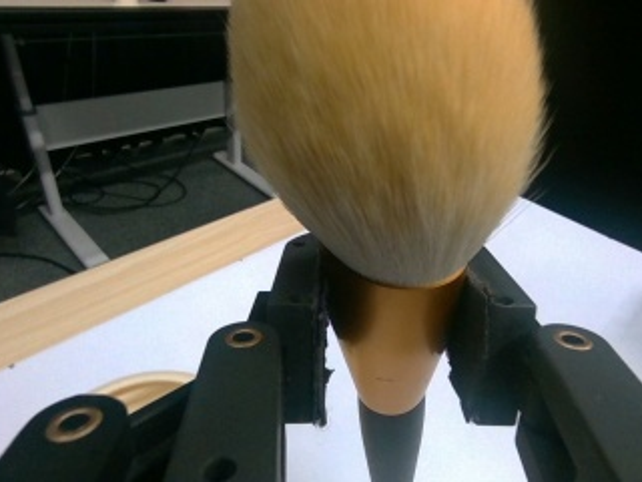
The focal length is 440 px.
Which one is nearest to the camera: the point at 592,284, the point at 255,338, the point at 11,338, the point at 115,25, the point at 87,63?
the point at 255,338

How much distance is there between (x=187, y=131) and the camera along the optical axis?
88.63 inches

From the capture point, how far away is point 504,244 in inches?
19.98

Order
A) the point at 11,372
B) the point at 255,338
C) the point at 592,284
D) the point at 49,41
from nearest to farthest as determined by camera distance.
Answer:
the point at 255,338 → the point at 11,372 → the point at 592,284 → the point at 49,41

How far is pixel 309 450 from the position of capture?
291 millimetres

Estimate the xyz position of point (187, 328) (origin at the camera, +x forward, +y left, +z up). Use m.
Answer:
(0.367, 0.110, -0.072)

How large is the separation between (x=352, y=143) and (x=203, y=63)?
6.242 feet

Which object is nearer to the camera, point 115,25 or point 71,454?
point 71,454

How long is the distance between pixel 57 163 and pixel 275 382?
6.771 ft

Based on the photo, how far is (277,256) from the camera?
0.457 meters

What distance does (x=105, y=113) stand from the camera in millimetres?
1652

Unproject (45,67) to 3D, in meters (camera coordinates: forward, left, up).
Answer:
(1.472, 0.906, 0.572)

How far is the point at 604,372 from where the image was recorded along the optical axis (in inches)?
2.40

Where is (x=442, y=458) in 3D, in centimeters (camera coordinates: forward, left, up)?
(29.3, -8.3, -14.9)

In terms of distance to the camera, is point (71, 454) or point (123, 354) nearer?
point (71, 454)

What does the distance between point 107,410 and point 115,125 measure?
186.0 centimetres

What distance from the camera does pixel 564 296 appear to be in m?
0.440

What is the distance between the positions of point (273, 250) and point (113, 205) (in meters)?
1.503

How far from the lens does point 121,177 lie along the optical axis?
1.919 meters

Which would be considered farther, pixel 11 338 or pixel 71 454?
pixel 11 338

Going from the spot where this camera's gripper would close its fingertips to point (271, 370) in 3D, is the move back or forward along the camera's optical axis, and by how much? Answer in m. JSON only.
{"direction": "back", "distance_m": 0.048}

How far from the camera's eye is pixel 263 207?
0.566 m

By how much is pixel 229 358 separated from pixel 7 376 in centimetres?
33.4

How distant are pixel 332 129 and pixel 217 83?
196.3 centimetres

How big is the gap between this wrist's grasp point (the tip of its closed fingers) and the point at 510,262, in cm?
41.7

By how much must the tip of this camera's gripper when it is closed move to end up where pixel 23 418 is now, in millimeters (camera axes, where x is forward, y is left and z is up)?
(180, 210, -109)

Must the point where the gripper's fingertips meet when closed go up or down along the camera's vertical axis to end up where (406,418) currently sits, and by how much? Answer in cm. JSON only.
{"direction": "down", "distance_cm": 4.2}
